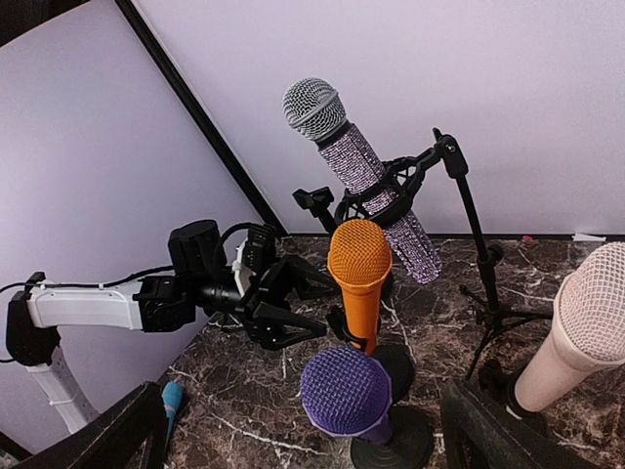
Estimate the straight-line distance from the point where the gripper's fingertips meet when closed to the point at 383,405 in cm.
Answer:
7.9

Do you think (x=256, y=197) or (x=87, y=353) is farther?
(x=256, y=197)

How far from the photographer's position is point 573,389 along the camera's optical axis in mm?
287

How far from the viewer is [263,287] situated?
39.1 cm

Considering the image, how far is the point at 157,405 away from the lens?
9.1 centimetres

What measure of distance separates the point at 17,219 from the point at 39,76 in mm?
357

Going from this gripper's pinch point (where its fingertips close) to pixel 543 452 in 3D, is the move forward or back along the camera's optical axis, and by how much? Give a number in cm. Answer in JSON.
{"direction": "back", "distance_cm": 4.4}

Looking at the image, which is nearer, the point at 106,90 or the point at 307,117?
the point at 307,117

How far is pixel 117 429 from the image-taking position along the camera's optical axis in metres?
0.067

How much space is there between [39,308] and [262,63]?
0.616 meters

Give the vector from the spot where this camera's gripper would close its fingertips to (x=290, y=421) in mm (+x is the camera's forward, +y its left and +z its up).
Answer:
(391, 22, -249)

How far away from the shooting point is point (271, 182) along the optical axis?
93.2cm

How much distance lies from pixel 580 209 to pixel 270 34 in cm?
65.6

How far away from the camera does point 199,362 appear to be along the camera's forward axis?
731mm

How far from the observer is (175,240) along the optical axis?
0.399 m

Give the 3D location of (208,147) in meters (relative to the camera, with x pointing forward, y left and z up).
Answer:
(0.924, 0.276, 0.256)

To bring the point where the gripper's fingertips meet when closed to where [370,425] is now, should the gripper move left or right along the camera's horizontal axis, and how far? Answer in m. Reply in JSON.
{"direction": "right", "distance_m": 0.034}

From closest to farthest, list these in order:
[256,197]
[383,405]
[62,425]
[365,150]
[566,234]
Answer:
1. [383,405]
2. [365,150]
3. [566,234]
4. [62,425]
5. [256,197]

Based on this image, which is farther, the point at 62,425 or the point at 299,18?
the point at 62,425

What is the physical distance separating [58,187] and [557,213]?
1.046m

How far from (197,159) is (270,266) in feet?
1.994

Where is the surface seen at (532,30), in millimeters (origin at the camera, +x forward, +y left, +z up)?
(316, -307, 274)

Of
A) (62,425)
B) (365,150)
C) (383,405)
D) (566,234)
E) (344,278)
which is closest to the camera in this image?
(383,405)

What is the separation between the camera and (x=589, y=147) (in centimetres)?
36.3

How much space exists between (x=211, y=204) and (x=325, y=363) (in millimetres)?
837

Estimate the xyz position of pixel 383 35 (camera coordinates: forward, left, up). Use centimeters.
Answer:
(46.0, -12.7, 31.9)

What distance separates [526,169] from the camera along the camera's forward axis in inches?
18.15
